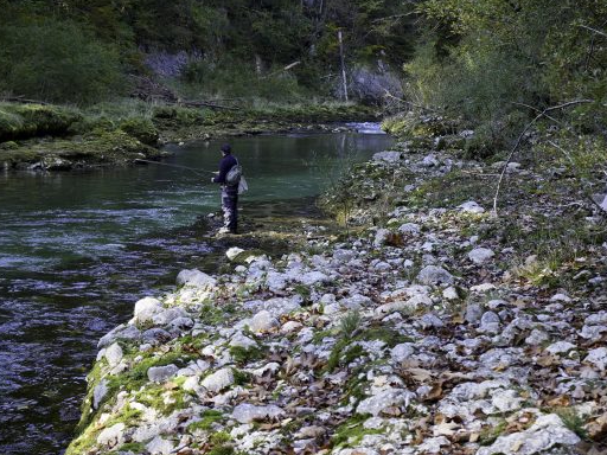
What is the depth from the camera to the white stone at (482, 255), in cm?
869.5
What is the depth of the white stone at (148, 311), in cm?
795.3
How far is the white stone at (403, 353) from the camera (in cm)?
521.5
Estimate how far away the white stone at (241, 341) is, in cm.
628.5
